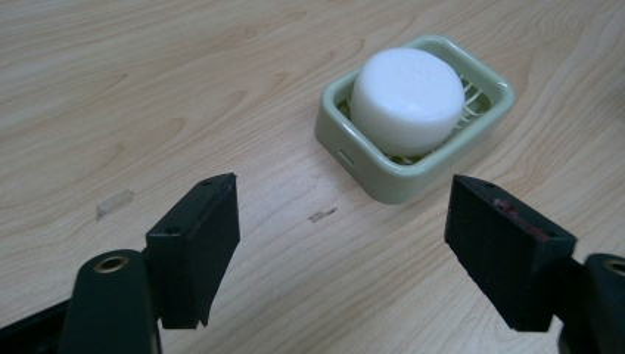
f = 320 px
(1) Straight-line distance, the dish at column 354, row 151 to the soap at column 406, row 101 (cm)? Leave out the unit.
Solution: 4.1
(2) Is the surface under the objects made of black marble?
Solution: No, it looks like light wood.
(3) What's nearer the camera in this picture, the soap at column 406, row 101 or point column 187, row 263?
Solution: point column 187, row 263
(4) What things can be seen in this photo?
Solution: A green soap dish, a white bar of soap, a light wood surface and two black gripper fingers.
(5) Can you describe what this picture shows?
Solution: A rounded white bar of soap sits in a pale green soap dish on a wood-grain surface, with dark gripper fingers in the foreground.
